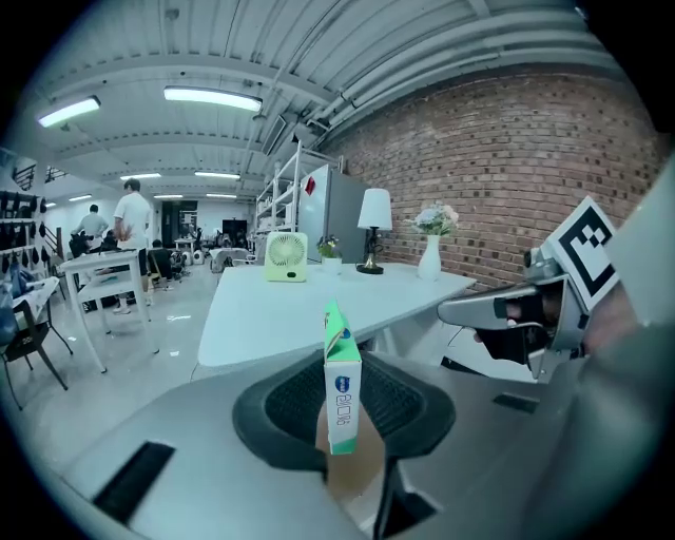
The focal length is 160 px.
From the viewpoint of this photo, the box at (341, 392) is 0.091 m away.
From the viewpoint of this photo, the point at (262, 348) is 0.186 m away.
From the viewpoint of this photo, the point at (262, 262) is 2.046 m away.
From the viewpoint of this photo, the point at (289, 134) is 2.129 m away.
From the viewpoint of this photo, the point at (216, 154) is 2.818 m away.
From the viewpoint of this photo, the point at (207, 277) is 2.937 m away.
